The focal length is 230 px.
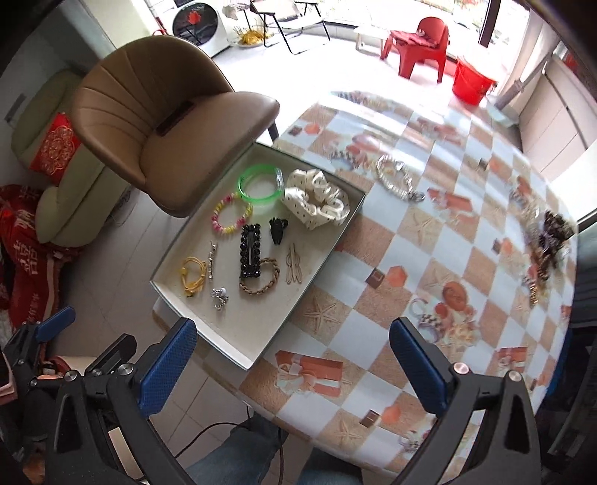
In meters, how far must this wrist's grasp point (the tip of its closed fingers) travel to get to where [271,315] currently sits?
0.187

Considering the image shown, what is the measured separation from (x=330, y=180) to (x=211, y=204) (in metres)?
0.192

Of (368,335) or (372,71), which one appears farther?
(372,71)

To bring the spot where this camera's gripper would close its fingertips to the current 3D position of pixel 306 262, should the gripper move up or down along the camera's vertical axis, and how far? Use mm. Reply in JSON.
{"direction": "up", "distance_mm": 27}

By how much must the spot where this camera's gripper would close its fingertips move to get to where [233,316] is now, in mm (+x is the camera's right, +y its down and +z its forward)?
(-86, 51, 184)

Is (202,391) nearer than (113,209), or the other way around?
(202,391)

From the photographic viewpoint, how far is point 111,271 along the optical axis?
3.401 ft

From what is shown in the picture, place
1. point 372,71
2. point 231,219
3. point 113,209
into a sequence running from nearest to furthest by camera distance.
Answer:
1. point 231,219
2. point 372,71
3. point 113,209

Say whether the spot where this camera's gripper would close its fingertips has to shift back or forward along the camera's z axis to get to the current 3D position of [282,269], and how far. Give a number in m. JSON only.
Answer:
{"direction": "forward", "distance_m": 0.192}

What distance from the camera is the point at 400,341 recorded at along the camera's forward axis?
100mm

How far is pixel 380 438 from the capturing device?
0.236m

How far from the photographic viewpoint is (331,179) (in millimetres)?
325

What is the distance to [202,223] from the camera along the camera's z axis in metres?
0.353

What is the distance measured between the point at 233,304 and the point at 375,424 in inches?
10.76

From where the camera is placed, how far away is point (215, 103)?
0.628 m

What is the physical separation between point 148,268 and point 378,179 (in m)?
1.110

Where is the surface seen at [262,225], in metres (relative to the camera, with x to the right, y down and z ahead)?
(-0.045, -0.045, 0.342)

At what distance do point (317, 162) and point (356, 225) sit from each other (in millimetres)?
131

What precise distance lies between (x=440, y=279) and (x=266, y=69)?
1.820 m

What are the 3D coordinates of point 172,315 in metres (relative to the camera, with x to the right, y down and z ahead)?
(-0.194, 0.097, 0.328)

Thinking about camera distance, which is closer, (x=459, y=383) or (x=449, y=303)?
(x=459, y=383)

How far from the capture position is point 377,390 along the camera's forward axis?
0.864 feet

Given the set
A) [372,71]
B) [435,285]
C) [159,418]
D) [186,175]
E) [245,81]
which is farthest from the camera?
[245,81]

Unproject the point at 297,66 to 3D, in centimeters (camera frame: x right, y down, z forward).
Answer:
(3.8, -140.1, 127.7)

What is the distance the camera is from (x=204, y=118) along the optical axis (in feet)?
2.007

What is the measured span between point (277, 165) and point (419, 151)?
26.3cm

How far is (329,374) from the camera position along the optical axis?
0.918 feet
